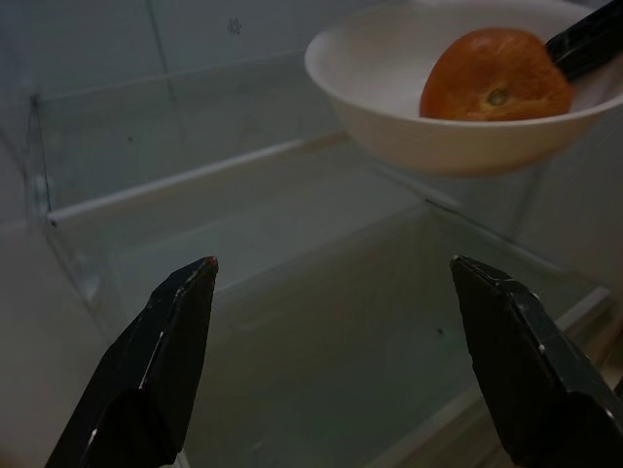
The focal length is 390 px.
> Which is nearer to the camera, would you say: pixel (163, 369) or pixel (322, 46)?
Pixel (163, 369) is the nearer one.
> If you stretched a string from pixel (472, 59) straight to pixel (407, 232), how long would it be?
Looks like 16.0 inches.
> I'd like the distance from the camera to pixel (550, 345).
2.7 inches.
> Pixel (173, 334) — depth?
Approximately 2.9 inches.
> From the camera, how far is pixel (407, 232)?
About 22.8 inches.
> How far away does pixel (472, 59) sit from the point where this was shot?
Pixel (472, 59) sits about 7.3 inches away.
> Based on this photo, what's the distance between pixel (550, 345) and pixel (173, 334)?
Close to 2.7 inches.
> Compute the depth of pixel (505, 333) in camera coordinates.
Depth: 3.0 inches.
